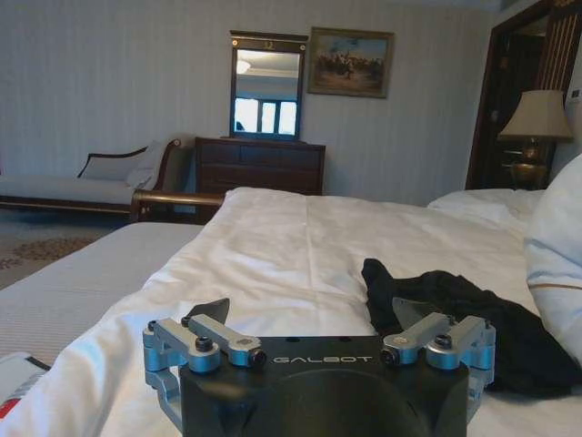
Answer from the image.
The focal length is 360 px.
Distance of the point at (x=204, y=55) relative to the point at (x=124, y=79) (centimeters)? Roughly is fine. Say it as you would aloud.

eighty-four centimetres

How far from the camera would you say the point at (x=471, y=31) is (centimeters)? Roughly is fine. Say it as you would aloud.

three hundred forty-six centimetres

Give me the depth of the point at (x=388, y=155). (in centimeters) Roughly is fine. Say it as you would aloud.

three hundred sixty-nine centimetres

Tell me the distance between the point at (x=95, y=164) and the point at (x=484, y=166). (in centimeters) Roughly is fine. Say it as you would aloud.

three hundred ninety centimetres

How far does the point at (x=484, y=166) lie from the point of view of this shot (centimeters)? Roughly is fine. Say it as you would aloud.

three hundred fifty-three centimetres

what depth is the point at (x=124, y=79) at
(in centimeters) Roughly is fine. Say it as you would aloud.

three hundred fifty-three centimetres

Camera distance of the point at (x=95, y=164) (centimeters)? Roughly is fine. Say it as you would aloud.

three hundred sixty-two centimetres

